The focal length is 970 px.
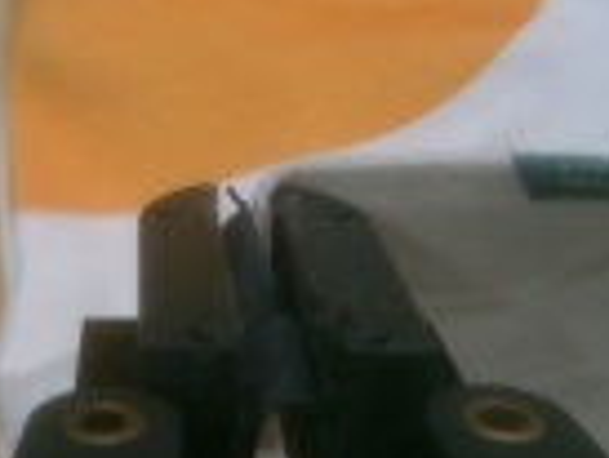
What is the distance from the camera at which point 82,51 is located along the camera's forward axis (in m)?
0.21

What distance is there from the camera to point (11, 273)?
0.19m

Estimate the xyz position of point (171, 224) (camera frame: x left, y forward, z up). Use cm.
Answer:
(1.4, 10.2, 0.0)

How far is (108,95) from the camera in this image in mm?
201

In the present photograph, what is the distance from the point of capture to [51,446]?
68 mm

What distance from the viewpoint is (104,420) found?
0.07 metres

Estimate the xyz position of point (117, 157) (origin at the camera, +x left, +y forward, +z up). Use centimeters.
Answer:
(3.9, 19.5, 1.5)

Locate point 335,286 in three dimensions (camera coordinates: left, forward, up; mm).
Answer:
(-2, 87, -5)

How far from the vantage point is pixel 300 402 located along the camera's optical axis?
3.25 inches

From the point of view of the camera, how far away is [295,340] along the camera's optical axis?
8.8 centimetres

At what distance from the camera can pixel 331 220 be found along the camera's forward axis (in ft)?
0.34

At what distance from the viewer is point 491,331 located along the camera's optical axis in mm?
168

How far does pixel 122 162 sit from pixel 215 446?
12.3cm

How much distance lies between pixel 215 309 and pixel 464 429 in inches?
0.91
